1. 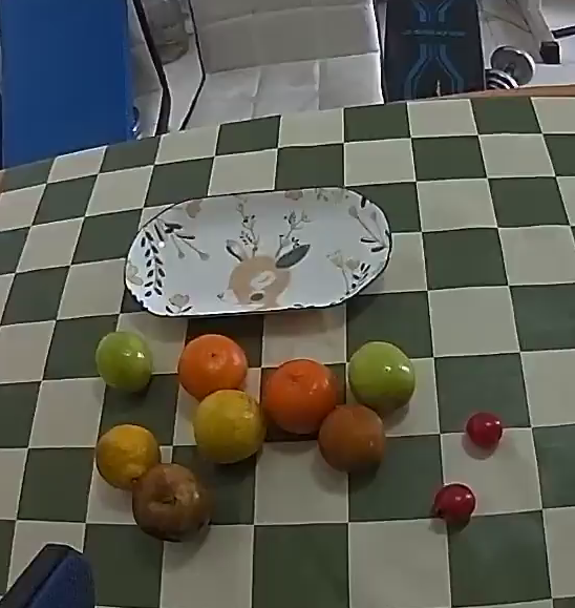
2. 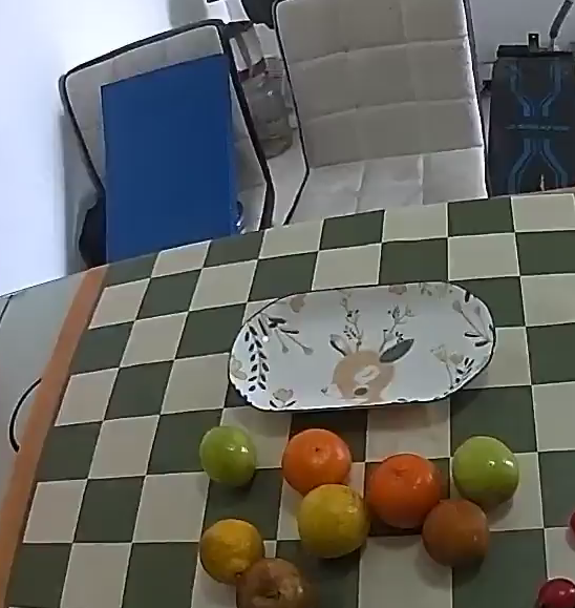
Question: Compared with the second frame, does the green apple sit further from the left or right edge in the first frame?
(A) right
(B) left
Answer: (A)

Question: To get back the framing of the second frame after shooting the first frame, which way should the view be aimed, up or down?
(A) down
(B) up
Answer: (B)

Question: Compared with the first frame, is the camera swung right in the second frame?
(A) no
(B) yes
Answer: (A)

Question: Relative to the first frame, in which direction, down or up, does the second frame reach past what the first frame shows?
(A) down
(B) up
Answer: (B)

